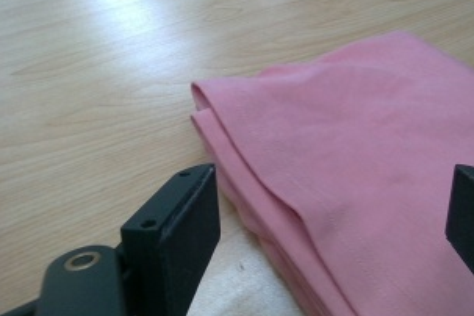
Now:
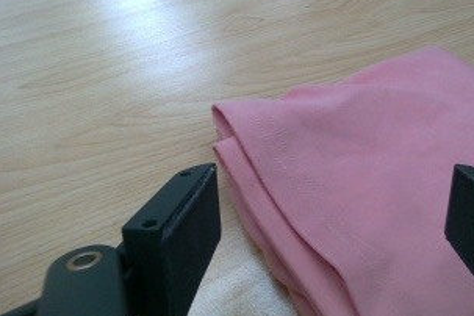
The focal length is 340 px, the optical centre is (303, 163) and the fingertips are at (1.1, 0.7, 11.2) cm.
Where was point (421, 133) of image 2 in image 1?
[382, 104]
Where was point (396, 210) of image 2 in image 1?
[356, 168]
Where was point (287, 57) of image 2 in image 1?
[263, 43]
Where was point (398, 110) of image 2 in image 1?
[362, 84]
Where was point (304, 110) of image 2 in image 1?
[274, 84]
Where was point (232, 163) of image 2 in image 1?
[207, 130]
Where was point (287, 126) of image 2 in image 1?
[258, 98]
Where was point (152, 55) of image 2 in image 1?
[137, 44]
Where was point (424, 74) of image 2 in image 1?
[389, 54]
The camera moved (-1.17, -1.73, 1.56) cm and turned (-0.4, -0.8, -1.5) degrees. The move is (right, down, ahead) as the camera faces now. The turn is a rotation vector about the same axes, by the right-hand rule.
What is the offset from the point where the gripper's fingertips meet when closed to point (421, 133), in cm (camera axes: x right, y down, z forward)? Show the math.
Same point in image 1: (382, 104)
Lens distortion: small
With the camera's turn undone = (382, 104) rotated by (0.4, 0.8, 1.5) degrees = (389, 104)
Shift in x = 389 − 421 = -32 px
Pixels from centre = 389 − 303 = 86 px
Depth = (focal length × move right − pixels from centre × move ahead) ÷ shift = (340 × (-1.17) − 86 × 1.56) ÷ (-32) = (-397.8 − 134.16) ÷ (-32) = -531.96 ÷ (-32) = 16.6 cm
Right of the camera = (x − centre x) × depth ÷ focal length = (421 − 303) × 16.6 ÷ 340 = 5.8 cm
Down from the camera = (y − centre y) × depth ÷ focal length = (133 − 163) × 16.6 ÷ 340 = -1.5 cm
From the fingertips = (right, down, depth) − fingertips = (5.8, -1.5, 16.6) − (1.1, 0.7, 11.2) = (4.7, -2.2, 5.4) cm
Would closing now pinch that exact spot? no
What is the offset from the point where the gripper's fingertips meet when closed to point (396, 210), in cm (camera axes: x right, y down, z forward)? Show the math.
Same point in image 1: (356, 168)
Lens distortion: small
With the camera's turn undone = (356, 168) rotated by (0.4, 0.8, 1.5) degrees = (361, 167)
Shift in y = 167 − 210 = -43 px
Pixels from centre = 167 − 163 = 4 px
Depth = (focal length × move down − pixels from centre × move ahead) ÷ shift = (340 × (-1.73) − 4 × 1.56) ÷ (-43) = (-588.2 − 6.24) ÷ (-43) = -594.44 ÷ (-43) = 13.8 cm
Right of the camera = (x − centre x) × depth ÷ focal length = (396 − 303) × 13.8 ÷ 340 = 3.8 cm
Down from the camera = (y − centre y) × depth ÷ focal length = (210 − 163) × 13.8 ÷ 340 = 1.9 cm
From the fingertips = (right, down, depth) − fingertips = (3.8, 1.9, 13.8) − (1.1, 0.7, 11.2) = (2.7, 1.2, 2.6) cm
Would closing now pinch that exact spot? no
